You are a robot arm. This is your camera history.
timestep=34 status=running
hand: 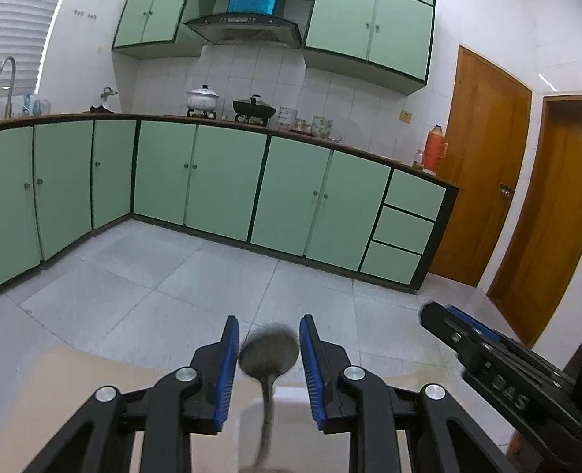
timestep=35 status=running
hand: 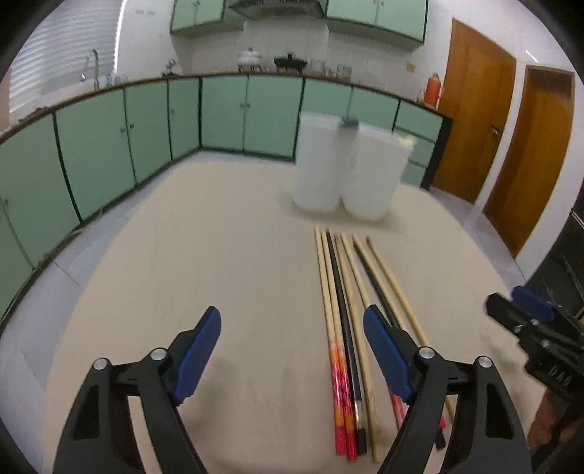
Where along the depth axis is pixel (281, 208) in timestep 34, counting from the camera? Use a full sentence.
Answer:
Along the camera's viewing axis, pixel (281, 208) in timestep 34 is 5.3 ft out.
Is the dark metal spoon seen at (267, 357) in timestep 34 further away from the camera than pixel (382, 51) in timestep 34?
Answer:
no
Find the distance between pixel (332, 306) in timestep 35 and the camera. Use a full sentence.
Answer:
Judging by eye, pixel (332, 306) in timestep 35 is 0.6 ft from the camera.
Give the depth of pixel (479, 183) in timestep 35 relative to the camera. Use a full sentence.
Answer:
Pixel (479, 183) in timestep 35 has a depth from the camera of 6.0 ft.
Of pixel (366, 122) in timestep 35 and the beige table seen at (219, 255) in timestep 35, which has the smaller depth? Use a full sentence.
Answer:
Comparing pixel (366, 122) in timestep 35 and the beige table seen at (219, 255) in timestep 35, the smaller distance from the camera belongs to the beige table seen at (219, 255) in timestep 35.
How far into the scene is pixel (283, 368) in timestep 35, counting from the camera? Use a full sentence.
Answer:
Pixel (283, 368) in timestep 35 appears at a camera distance of 0.5 ft.
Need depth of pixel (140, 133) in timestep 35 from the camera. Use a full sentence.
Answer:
Measured from the camera, pixel (140, 133) in timestep 35 is 3.5 ft away.
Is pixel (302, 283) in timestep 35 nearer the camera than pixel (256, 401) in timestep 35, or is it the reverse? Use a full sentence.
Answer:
Out of pixel (302, 283) in timestep 35 and pixel (256, 401) in timestep 35, closest to the camera is pixel (256, 401) in timestep 35.
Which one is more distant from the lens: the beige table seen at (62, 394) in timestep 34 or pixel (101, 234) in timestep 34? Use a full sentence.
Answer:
Of the beige table seen at (62, 394) in timestep 34 and pixel (101, 234) in timestep 34, the more distant from the viewpoint is pixel (101, 234) in timestep 34.
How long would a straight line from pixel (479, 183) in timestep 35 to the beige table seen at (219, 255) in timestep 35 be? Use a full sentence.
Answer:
Measured point to point, pixel (479, 183) in timestep 35 and the beige table seen at (219, 255) in timestep 35 are 9.3 ft apart.
